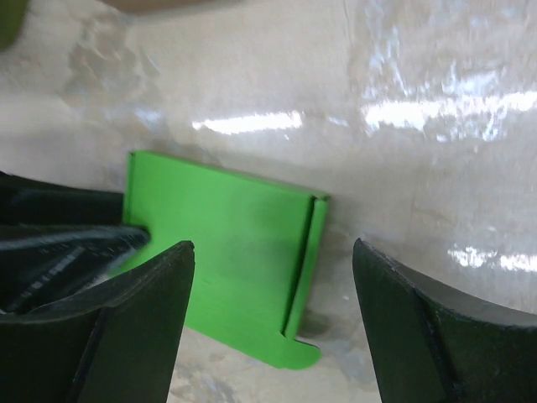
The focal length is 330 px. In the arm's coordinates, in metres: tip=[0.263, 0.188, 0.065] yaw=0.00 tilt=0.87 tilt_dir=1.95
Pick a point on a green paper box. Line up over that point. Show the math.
Green paper box: pixel (254, 230)
Where the gripper would land: (292, 236)
Gap right in the image: about -0.022 m
Gap up in the image: about 0.002 m
Image right, in the arm's axes = (cos(yaw), sin(yaw)) = (cos(0.00), sin(0.00)) = (1.000, 0.000)
Image up, in the arm's axes = (-sin(yaw), cos(yaw)) = (0.000, 1.000)
Move = gap right * image right + gap up * image up = -0.022 * (1.000, 0.000) + 0.002 * (0.000, 1.000) = (-0.022, 0.002) m
New position = tip + move = (0.263, 0.188) + (-0.022, 0.002) = (0.241, 0.190) m
Distance to move = sqrt((-0.022)^2 + 0.002^2) = 0.022 m
Lined up before moving (within 0.02 m)? 0.022 >= 0.02, so no
